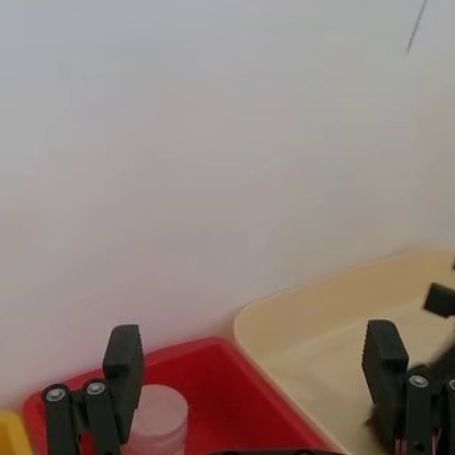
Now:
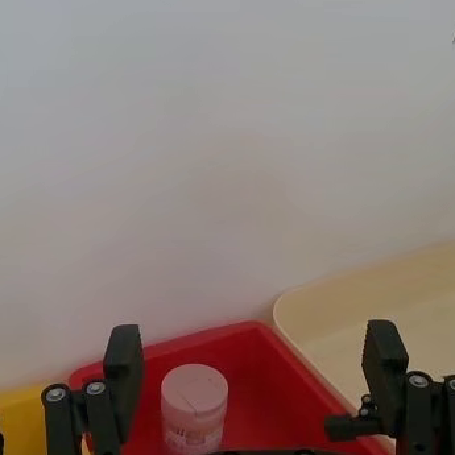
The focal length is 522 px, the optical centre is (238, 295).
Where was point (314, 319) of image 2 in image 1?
[277, 332]
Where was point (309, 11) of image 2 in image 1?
[258, 27]
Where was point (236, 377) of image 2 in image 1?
[196, 397]
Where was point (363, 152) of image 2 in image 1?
[319, 165]
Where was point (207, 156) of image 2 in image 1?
[159, 174]
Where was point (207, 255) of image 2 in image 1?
[164, 273]
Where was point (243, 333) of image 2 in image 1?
[203, 350]
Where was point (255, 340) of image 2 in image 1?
[215, 358]
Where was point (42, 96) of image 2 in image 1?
out of view
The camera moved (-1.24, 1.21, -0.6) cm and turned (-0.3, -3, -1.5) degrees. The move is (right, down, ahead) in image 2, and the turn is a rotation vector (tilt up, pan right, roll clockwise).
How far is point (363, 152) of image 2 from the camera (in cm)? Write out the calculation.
Same point in image 1: (319, 165)
Lens distortion: small
Without the rotation = (319, 165) rotated by (0.3, 3, 1.5) degrees = (351, 163)
Disparity in x = 351 − 363 = -12 px
Pixels from centre = 351 − 238 = 113 px
Depth = (focal length × move right − pixels from centre × move ahead) ÷ disparity = (522 × (-1.24) − 113 × (-0.6)) ÷ (-12) = (-647.28 − (-67.8)) ÷ (-12) = -579.48 ÷ (-12) = 48.3 cm
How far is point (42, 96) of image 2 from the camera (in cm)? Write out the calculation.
Same point in image 1: out of view, so can't triangulate
Depth by eye ≈ 29.6 cm
